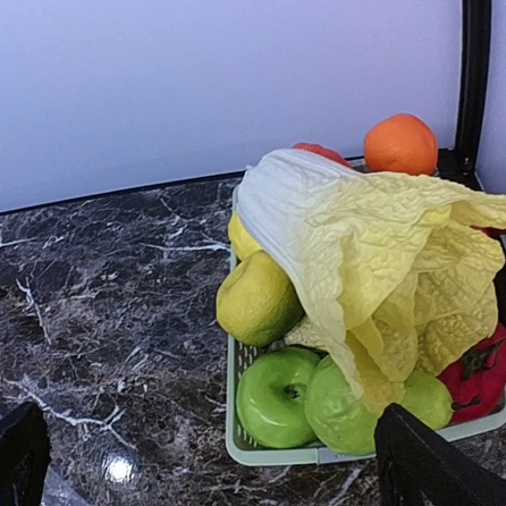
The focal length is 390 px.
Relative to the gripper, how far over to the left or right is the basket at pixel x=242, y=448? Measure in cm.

right by 2.1 cm

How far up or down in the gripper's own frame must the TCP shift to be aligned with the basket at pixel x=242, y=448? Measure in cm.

down by 15.5 cm

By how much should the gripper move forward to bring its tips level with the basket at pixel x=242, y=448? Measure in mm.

94 mm

